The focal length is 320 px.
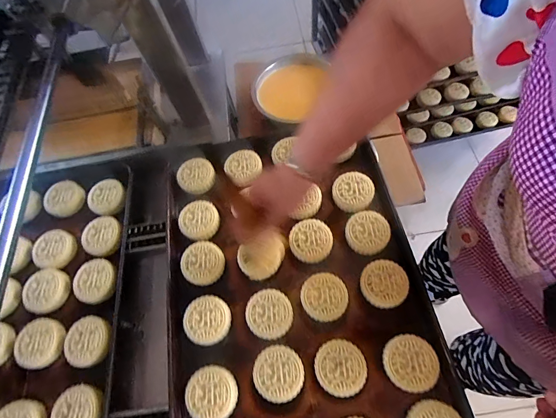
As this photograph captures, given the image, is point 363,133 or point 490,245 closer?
point 363,133

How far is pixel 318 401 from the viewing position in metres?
0.46

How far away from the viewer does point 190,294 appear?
21.74 inches

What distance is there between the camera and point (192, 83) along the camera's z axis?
31.29 inches

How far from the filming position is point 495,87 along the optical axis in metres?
0.29

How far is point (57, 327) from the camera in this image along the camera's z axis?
543 mm

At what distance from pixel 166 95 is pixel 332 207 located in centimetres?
46.0

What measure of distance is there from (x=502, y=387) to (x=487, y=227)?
417 mm

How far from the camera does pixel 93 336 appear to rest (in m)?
0.51

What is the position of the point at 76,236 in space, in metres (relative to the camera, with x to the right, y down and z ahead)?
(-0.390, 0.053, 0.627)

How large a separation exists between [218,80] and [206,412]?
2.484ft

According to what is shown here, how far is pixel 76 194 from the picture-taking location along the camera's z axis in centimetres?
64.1

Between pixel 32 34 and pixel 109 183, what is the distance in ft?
0.91

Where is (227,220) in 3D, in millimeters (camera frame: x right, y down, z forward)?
(-93, 21, 590)

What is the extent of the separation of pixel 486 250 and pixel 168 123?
700 mm

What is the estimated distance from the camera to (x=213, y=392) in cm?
45.7

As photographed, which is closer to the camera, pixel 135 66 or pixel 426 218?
pixel 135 66

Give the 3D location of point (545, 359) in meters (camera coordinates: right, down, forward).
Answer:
(0.432, 0.244, 0.524)

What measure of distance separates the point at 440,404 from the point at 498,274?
0.25m

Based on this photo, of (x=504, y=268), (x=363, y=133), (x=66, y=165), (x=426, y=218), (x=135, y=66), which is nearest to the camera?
(x=363, y=133)

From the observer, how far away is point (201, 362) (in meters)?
0.49

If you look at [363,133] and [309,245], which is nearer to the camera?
[363,133]

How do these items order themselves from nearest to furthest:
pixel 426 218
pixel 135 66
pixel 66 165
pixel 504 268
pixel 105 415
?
pixel 105 415 < pixel 504 268 < pixel 66 165 < pixel 135 66 < pixel 426 218
